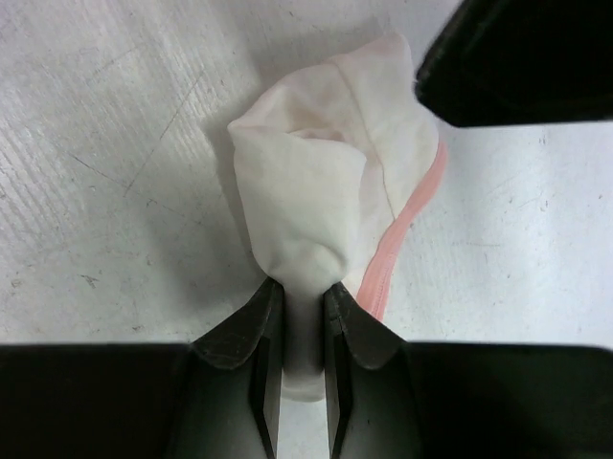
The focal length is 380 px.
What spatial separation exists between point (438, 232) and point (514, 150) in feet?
0.19

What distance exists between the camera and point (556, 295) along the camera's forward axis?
0.24 m

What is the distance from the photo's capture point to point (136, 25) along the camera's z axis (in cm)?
11.3

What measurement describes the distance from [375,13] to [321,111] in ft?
0.16

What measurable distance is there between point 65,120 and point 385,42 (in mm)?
108

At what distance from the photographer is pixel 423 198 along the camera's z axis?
17.0cm

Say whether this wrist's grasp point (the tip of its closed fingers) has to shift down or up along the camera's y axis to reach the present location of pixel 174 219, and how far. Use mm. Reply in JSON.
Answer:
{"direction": "up", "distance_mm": 22}

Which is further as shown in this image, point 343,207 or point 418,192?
point 418,192

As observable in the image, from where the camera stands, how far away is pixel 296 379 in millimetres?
129

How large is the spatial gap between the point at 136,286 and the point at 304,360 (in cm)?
6.4

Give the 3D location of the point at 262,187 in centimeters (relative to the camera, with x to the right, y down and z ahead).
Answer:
(-1.2, -1.2, 11.3)

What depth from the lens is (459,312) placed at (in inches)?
8.04

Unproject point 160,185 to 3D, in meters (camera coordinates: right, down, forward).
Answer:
(-0.049, -0.015, 0.127)

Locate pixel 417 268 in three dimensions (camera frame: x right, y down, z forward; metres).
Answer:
(0.055, 0.020, 0.184)

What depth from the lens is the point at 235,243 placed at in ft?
0.47

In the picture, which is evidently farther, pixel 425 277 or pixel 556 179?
pixel 556 179

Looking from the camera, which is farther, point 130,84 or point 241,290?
point 241,290

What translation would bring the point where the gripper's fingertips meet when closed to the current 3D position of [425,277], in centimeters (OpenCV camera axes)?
(6.3, 0.6, 3.9)

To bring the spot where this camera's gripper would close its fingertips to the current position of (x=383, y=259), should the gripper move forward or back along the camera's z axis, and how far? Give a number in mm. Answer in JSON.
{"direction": "forward", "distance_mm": 21}

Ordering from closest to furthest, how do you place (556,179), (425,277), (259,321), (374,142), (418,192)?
(259,321), (374,142), (418,192), (425,277), (556,179)

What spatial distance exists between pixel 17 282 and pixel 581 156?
10.71 inches

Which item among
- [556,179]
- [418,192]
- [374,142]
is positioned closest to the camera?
[374,142]

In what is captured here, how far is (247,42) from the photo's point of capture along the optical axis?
0.13 meters

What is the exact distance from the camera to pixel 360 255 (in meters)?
0.16

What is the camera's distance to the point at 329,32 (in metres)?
0.14

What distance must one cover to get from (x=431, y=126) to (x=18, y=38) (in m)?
0.14

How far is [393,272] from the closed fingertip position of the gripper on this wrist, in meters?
0.05
